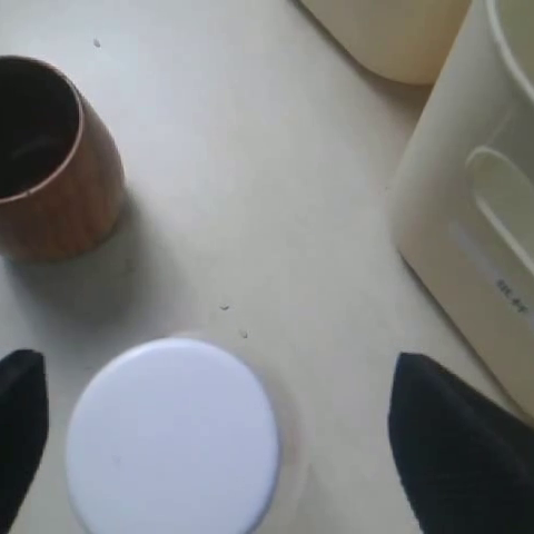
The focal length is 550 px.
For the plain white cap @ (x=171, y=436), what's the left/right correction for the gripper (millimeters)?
left: 9
